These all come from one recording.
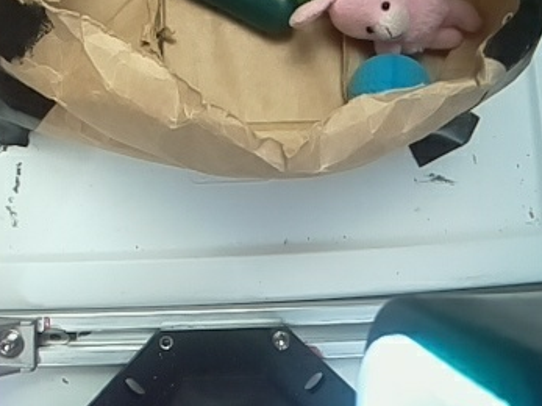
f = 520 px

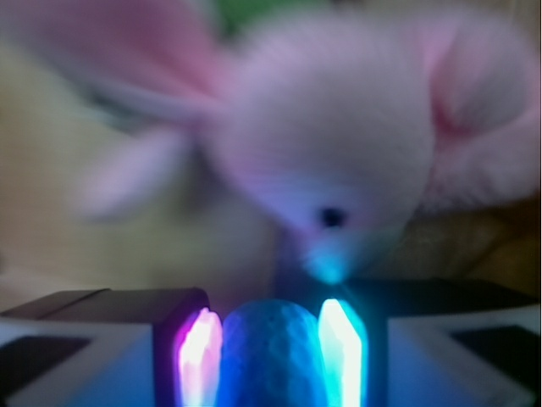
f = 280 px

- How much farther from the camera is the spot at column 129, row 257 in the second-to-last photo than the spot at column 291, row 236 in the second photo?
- 19.0 cm
